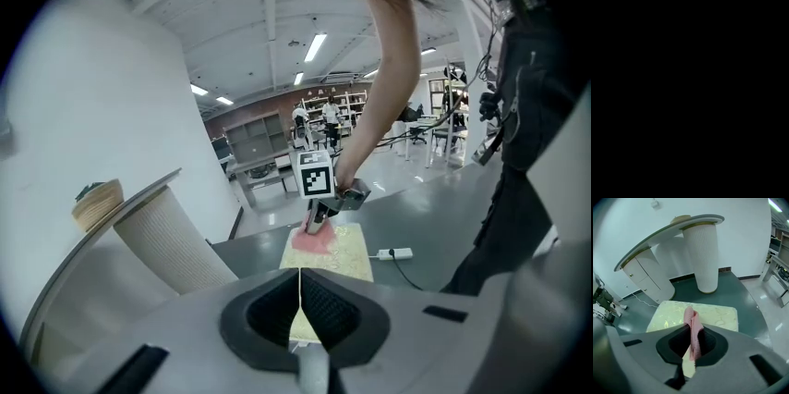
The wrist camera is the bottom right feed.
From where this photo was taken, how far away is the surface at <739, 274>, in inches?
39.8
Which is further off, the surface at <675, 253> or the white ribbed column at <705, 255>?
surface at <675, 253>
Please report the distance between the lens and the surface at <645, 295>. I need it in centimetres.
121.3
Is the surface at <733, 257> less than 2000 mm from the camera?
Yes
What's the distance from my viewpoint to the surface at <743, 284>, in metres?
0.697
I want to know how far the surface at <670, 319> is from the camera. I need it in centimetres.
21.1
